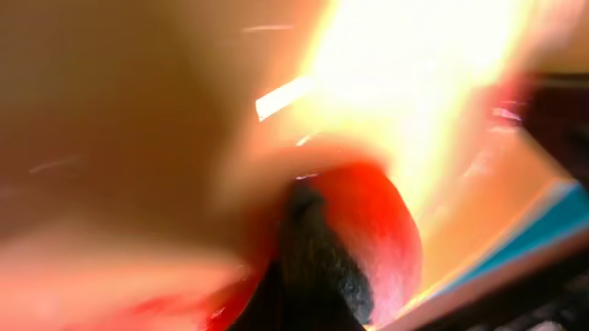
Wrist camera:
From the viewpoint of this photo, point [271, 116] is 69 mm away.
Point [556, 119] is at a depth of 78 mm.
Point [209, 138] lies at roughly 66 mm from the camera.
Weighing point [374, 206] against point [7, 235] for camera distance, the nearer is point [7, 235].
